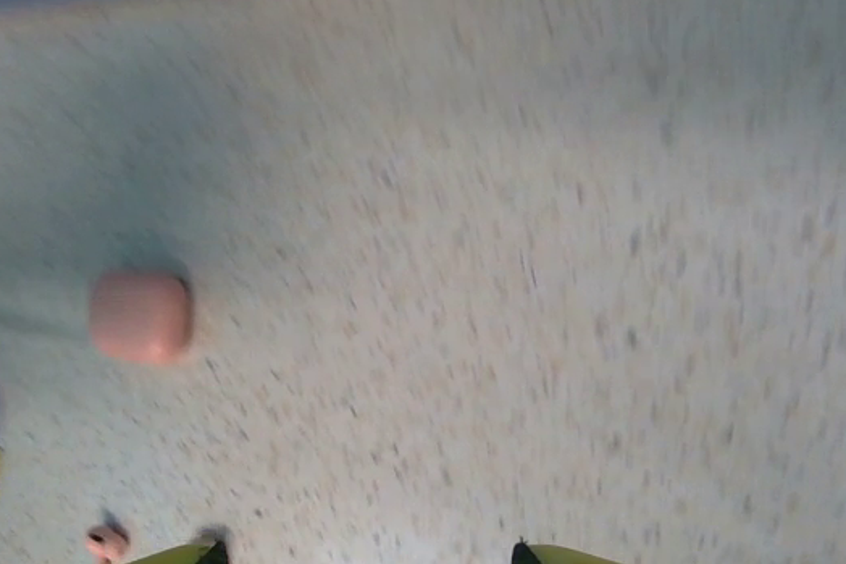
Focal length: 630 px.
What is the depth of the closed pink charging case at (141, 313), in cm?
31.2
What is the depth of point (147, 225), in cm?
32.5
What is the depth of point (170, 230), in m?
0.316
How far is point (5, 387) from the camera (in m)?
0.393
